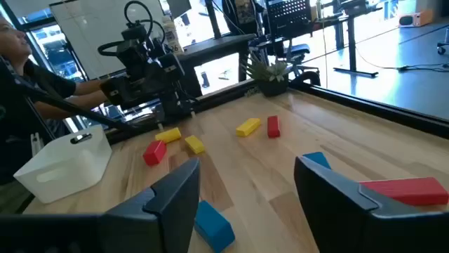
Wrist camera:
> If the lens is focused on the red block at 156,150, should I tell the photographer to turn the focus farther or nearer to sharpen the blue block at 212,225?
nearer
> If you crop this photo a little at a time from the bottom edge, which of the blue block at 212,225 or the yellow block at 251,124 gets cut off first?
the blue block
> If the camera focused exactly on the blue block at 212,225, would the red block at 156,150 be blurred because it lies in front of the focus or behind the focus?
behind the focus
> In this photo, which way should my eyes move to go from the red block at 156,150 to the yellow block at 251,124, left or right?
right
> Looking at a transparency of this image from the side where it reads correctly, is the red block at 156,150 to the right or left?
left
